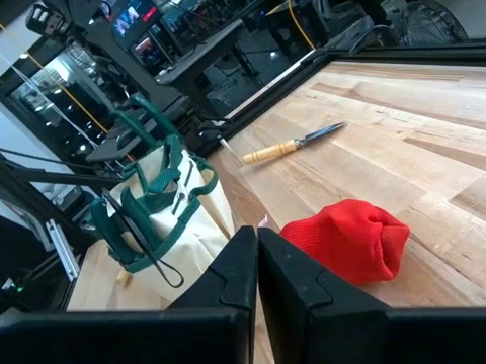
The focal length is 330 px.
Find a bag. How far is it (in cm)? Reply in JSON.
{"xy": [169, 196], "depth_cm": 32.6}
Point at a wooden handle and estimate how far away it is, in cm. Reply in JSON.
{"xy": [279, 150], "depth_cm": 53.3}
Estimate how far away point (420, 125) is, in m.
0.39
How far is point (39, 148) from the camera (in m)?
3.51
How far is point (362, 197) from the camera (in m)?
0.36
